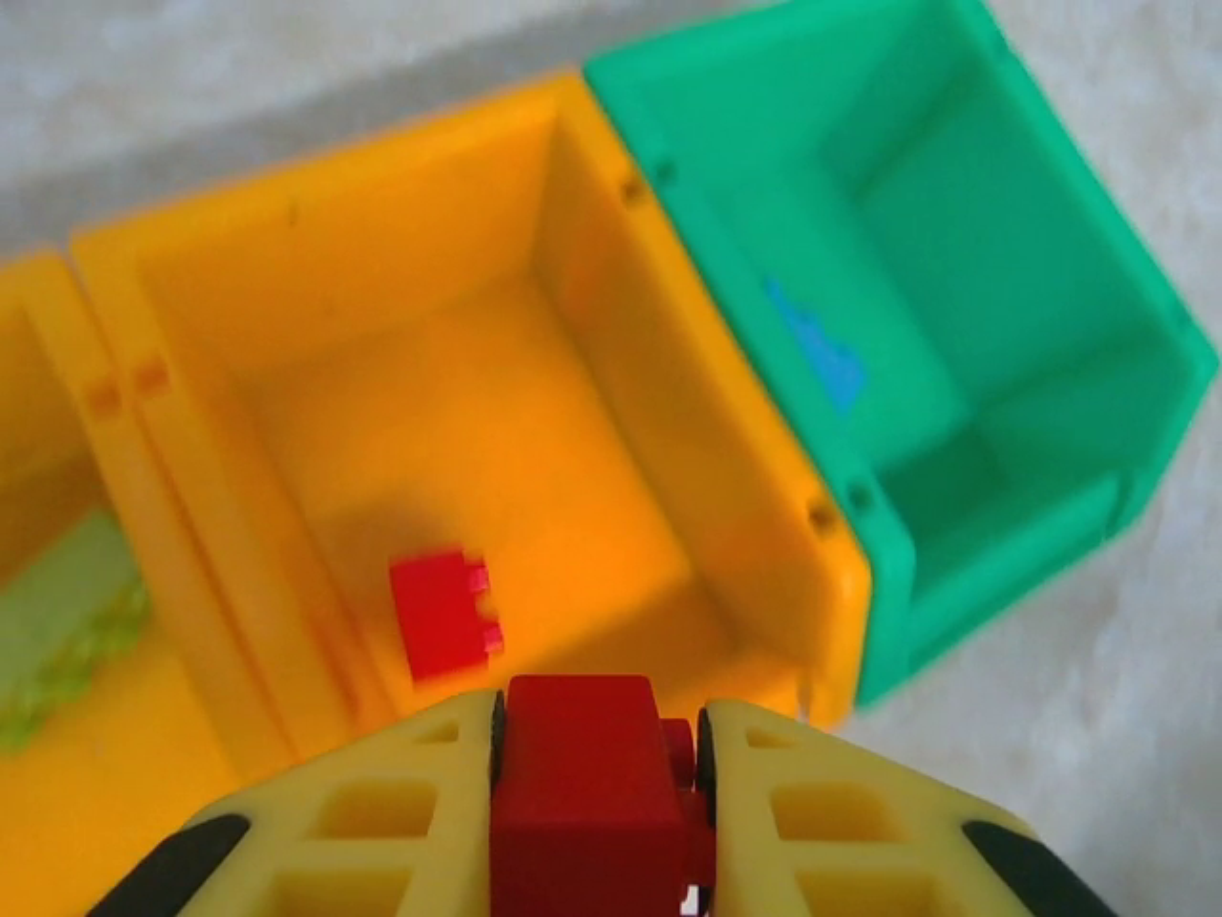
**how far away is the lime green brick near [67, 621] from the green bin near [993, 574]
Roughly is fine.**
9 in

**Tell me if the red brick near [443, 612] would slide into a 1.6 in opening without touching the sides. Write 1 for yes and 0 for no.**
1

**For this photo, is the lime green brick near [67, 621] or the green bin closer to the camera?**
The lime green brick

